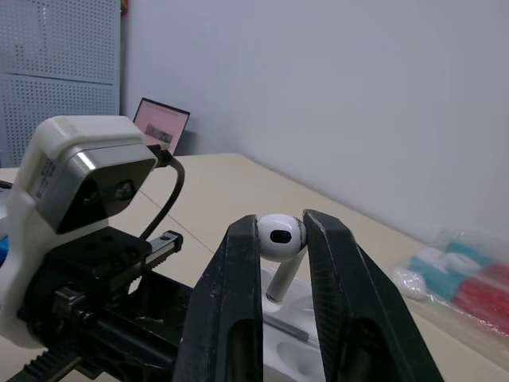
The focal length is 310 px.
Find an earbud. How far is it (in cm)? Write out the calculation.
Pixel: (281, 232)
Edge pixels: (266, 259), (303, 254)
Apparent size = √((303 - 266)² + (259 - 254)²) = 37 px
True size ≈ 1.2 cm
Depth = focal length · true size / apparent size = 310 · 1.2 / 37 = 10.1 cm
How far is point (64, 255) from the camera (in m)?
0.135
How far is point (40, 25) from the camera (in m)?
0.943
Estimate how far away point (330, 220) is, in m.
0.088
